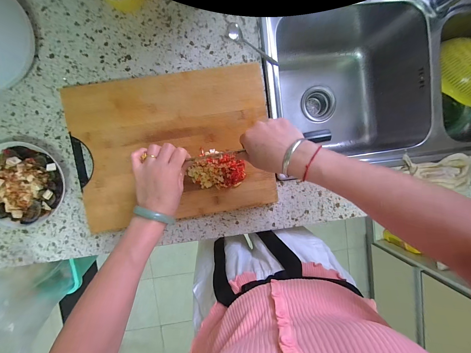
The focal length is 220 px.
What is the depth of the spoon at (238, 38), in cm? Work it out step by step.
Opposite edges: (230, 23), (277, 66)
True size across the view ≈ 13.2 cm
Size in the image = √((277 - 230)² + (66 - 23)²) = 64 px
Distance = focal length · true size / size in the image = 220 · 13.2 / 64 = 45.4 cm
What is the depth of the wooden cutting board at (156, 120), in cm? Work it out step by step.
Opposite edges: (68, 131), (265, 98)
True size across the view ≈ 41.9 cm
Size in the image = √((265 - 68)² + (131 - 98)²) = 200 px
Distance = focal length · true size / size in the image = 220 · 41.9 / 200 = 46.1 cm
